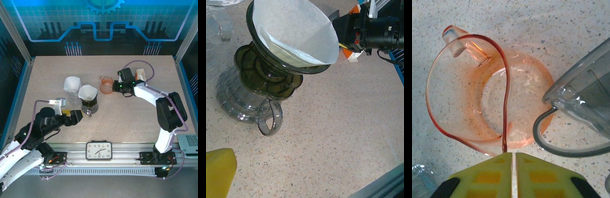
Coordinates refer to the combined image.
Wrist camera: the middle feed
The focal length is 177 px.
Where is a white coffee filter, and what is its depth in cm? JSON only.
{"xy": [297, 27], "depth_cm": 22.5}
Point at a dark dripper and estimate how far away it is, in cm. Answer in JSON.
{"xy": [272, 79], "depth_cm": 23.9}
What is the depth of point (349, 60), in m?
0.565
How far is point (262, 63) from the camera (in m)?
0.212
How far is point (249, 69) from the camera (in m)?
0.228
